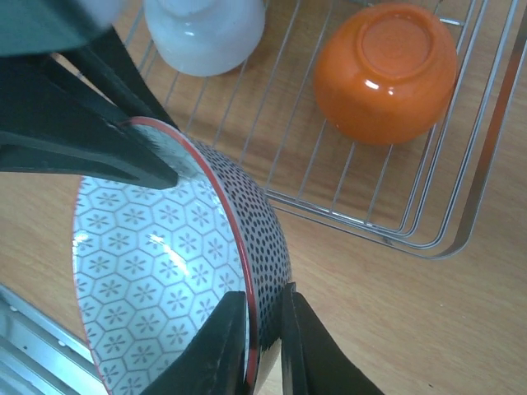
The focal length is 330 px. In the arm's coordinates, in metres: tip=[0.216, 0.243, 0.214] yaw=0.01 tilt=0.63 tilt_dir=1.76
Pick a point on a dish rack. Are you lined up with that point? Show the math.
Dish rack: pixel (408, 197)
Spot straight below the gripper: (263, 309)
Offset right in the image ≈ 0.105 m
Offset up in the image ≈ 0.065 m
Image right, in the arm's axes = (cos(yaw), sin(yaw)) = (cos(0.01), sin(0.01)) = (1.000, 0.010)
Image up, in the arm's axes = (-sin(yaw), cos(yaw)) = (-0.010, 1.000)
Move = offset right × image right + offset up × image up = 0.105 × (1.000, 0.010) + 0.065 × (-0.010, 1.000) = (0.104, 0.066) m
Target = tip + move = (0.216, 0.243) + (0.104, 0.066) = (0.320, 0.309) m
Distance to move = √(0.104² + 0.066²) = 0.123 m
Lined up (within 0.02 m)? 0.123 ≥ 0.02, so no
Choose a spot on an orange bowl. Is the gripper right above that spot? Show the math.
Orange bowl: pixel (387, 67)
Spot straight below the gripper: (263, 309)
Offset right in the image ≈ 0.072 m
Offset up in the image ≈ 0.145 m
Image right, in the arm's axes = (cos(yaw), sin(yaw)) = (cos(0.01), sin(0.01)) = (1.000, 0.010)
Image up, in the arm's axes = (-sin(yaw), cos(yaw)) = (-0.010, 1.000)
Move = offset right × image right + offset up × image up = 0.072 × (1.000, 0.010) + 0.145 × (-0.010, 1.000) = (0.071, 0.146) m
Target = tip + move = (0.216, 0.243) + (0.071, 0.146) = (0.287, 0.389) m
Distance to move = √(0.071² + 0.146²) = 0.162 m
Lined up (within 0.02 m)? 0.162 ≥ 0.02, so no
